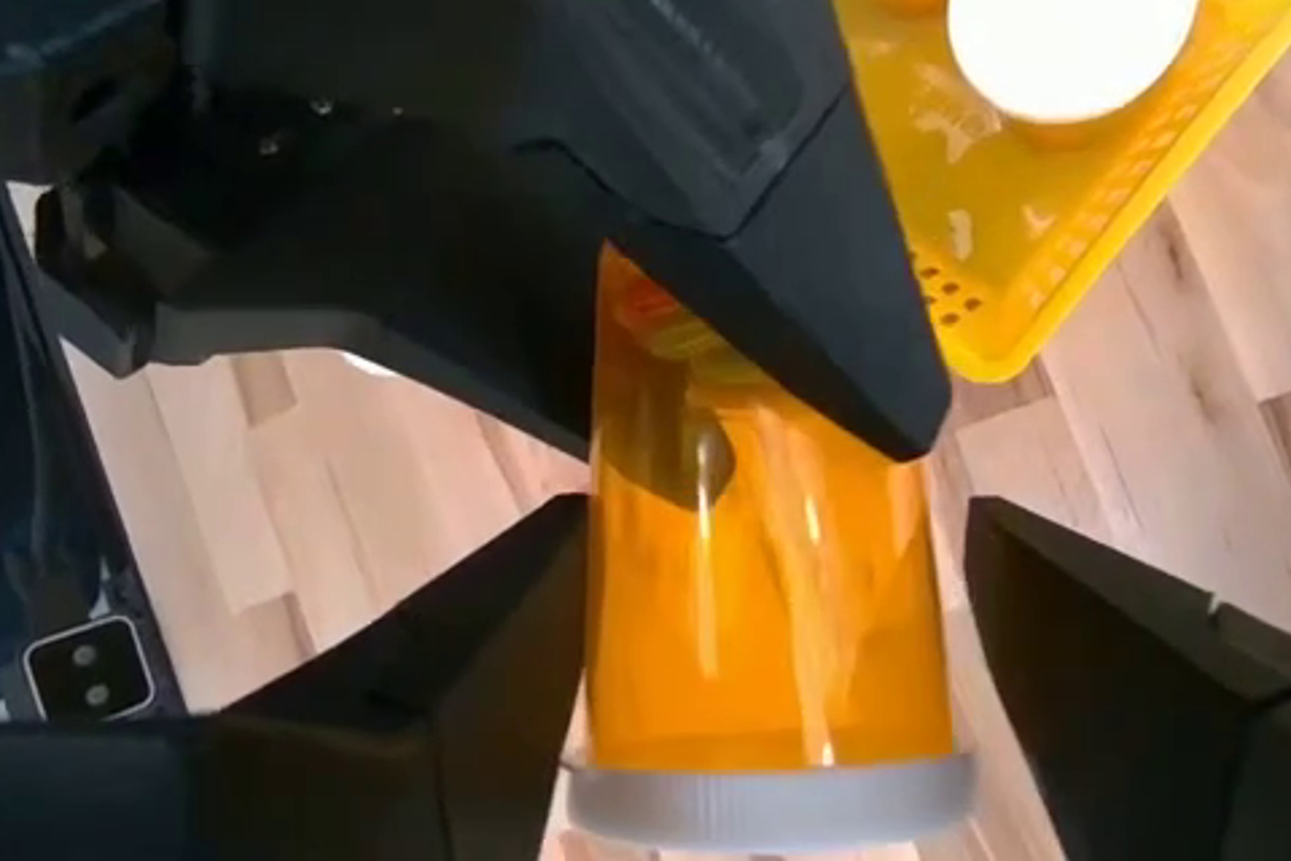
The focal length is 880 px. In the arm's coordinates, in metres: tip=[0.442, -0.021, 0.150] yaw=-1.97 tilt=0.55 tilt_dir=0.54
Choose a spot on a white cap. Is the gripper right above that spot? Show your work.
White cap: pixel (821, 808)
Spot straight below the gripper: (794, 524)
Gap right in the picture ≈ 0.013 m
Gap up in the picture ≈ -0.021 m
Picture right, in the arm's axes = (cos(yaw), sin(yaw)) = (cos(-1.97), sin(-1.97)) = (-0.389, -0.921)
Picture up, in the arm's axes = (-sin(yaw), cos(yaw)) = (0.921, -0.389)
Move = gap right × picture right + gap up × picture up = 0.013 × (-0.389, -0.921) + (-0.021) × (0.921, -0.389) = (-0.024, -0.004) m
Target = tip + move = (0.442, -0.021) + (-0.024, -0.004) = (0.418, -0.025) m
Distance to move = √((-0.024)² + (-0.004)²) = 0.024 m
Lined up (within 0.02 m)? 0.024 ≥ 0.02, so no
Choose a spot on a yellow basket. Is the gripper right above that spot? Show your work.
Yellow basket: pixel (1020, 211)
Spot straight below the gripper: (794, 524)
Gap right in the picture ≈ 0.009 m
Gap up in the picture ≈ 0.057 m
Picture right, in the arm's axes = (cos(yaw), sin(yaw)) = (cos(-1.97), sin(-1.97)) = (-0.389, -0.921)
Picture up, in the arm's axes = (-sin(yaw), cos(yaw)) = (0.921, -0.389)
Move = gap right × picture right + gap up × picture up = 0.009 × (-0.389, -0.921) + 0.057 × (0.921, -0.389) = (0.049, -0.030) m
Target = tip + move = (0.442, -0.021) + (0.049, -0.030) = (0.491, -0.051) m
Distance to move = √(0.049² + (-0.030)²) = 0.057 m
Lined up (within 0.02 m)? 0.057 ≥ 0.02, so no
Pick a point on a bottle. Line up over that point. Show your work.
Bottle: pixel (767, 700)
Spot straight below the gripper: (794, 524)
Gap right in the picture ≈ 0.006 m, after correcting for the viewing angle (in raw pixels, the point is left of the landing spot)
Gap up in the picture ≈ -0.013 m
Picture right, in the arm's axes = (cos(yaw), sin(yaw)) = (cos(-1.97), sin(-1.97)) = (-0.389, -0.921)
Picture up, in the arm's axes = (-sin(yaw), cos(yaw)) = (0.921, -0.389)
Move = gap right × picture right + gap up × picture up = 0.006 × (-0.389, -0.921) + (-0.013) × (0.921, -0.389) = (-0.014, 0.000) m
Target = tip + move = (0.442, -0.021) + (-0.014, 0.000) = (0.428, -0.021) m
Distance to move = √((-0.014)² + 0.000²) = 0.014 m
Lined up to begin with (within 0.02 m)? 0.014 < 0.02, so yes
